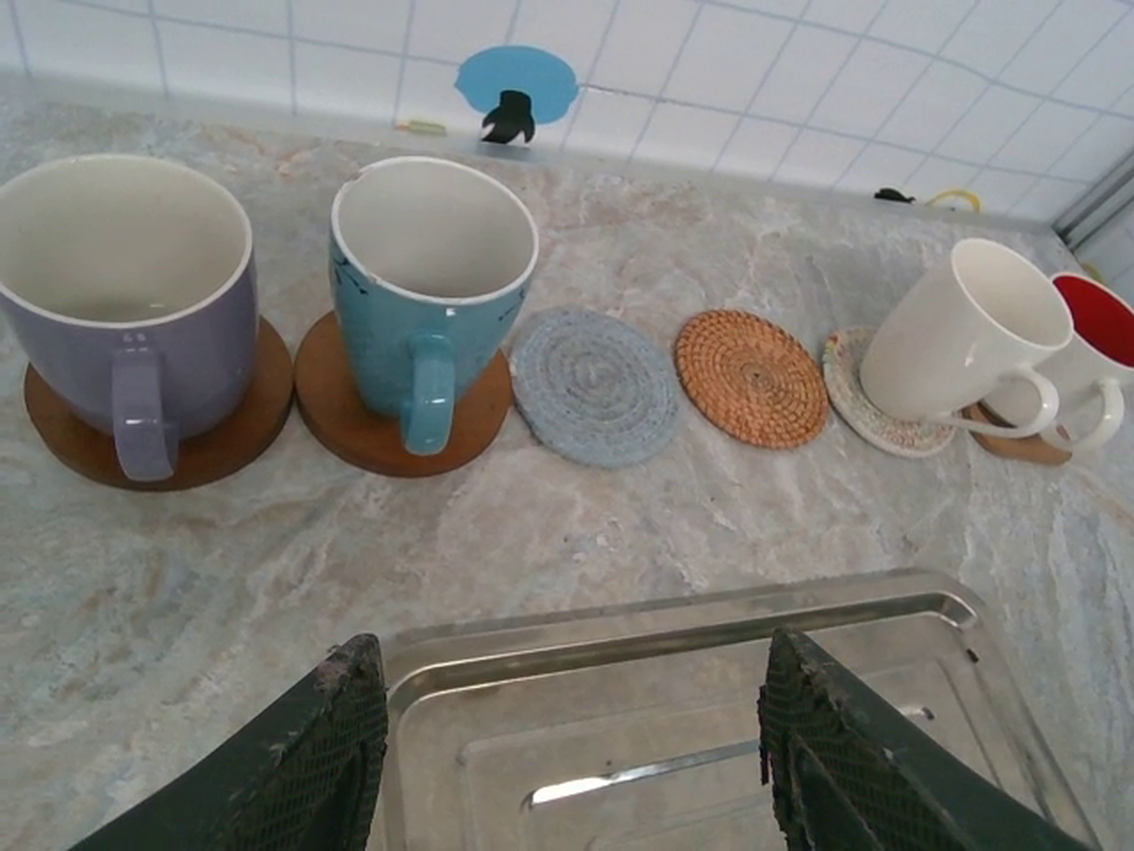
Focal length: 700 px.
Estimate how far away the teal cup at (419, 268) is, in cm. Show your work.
Real size ≈ 11.0 cm
Opposite edges: (357, 386), (473, 169)
Size in the image = √((473 - 357)² + (386 - 169)²) = 246 px
Distance from the camera = focal length × real size / size in the image = 700 × 11.0 / 246 = 31.3 cm
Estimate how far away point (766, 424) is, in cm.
42.4
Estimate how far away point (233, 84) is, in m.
0.46
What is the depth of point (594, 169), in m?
0.53
